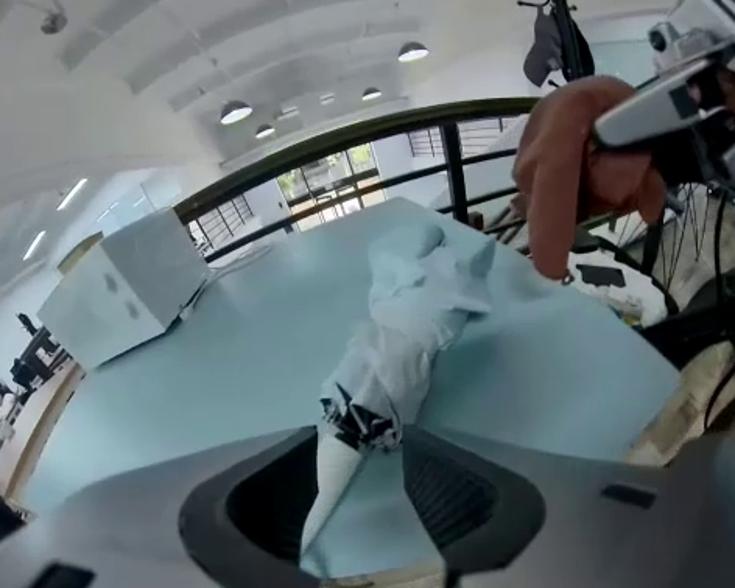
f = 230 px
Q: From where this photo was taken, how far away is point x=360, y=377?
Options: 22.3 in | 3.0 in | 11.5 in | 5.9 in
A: 5.9 in
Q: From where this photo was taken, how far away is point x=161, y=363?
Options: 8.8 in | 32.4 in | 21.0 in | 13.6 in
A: 13.6 in
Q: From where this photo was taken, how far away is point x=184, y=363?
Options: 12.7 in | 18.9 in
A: 12.7 in
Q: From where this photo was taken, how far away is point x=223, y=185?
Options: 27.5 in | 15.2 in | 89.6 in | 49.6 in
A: 27.5 in
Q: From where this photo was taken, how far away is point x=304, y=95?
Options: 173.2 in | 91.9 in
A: 173.2 in
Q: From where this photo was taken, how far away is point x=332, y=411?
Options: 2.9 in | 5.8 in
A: 5.8 in
